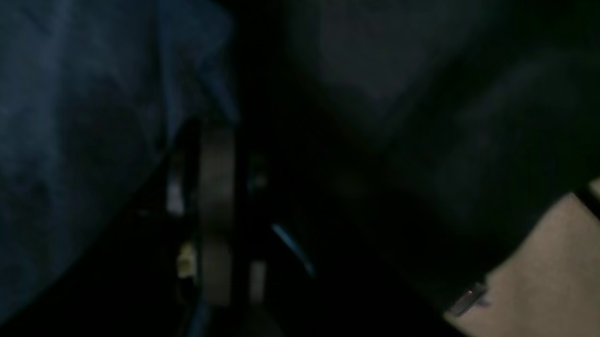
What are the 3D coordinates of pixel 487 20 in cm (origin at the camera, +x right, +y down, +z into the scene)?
(4.3, -3.5, 11.1)

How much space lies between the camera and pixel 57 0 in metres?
0.118

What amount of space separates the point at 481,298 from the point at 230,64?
0.105m

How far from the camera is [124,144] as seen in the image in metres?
0.136

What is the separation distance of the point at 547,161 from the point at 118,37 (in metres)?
0.122

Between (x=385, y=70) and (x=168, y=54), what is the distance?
0.192 feet

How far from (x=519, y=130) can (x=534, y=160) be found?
11 mm

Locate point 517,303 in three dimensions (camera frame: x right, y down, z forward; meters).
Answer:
(0.067, 0.043, 0.146)

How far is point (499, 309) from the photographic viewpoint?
146 millimetres

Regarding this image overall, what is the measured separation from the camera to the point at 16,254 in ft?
0.535

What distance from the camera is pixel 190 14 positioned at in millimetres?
113

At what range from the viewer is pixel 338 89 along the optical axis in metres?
0.116

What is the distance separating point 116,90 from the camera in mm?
128

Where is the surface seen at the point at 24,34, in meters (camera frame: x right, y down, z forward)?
(-0.085, -0.042, 0.123)

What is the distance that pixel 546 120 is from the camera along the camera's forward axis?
120mm

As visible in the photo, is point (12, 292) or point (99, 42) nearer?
point (99, 42)

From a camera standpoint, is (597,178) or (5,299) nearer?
(597,178)

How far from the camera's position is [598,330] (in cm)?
14.8

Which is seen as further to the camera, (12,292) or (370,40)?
(12,292)

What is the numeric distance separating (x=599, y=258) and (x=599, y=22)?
6.7cm
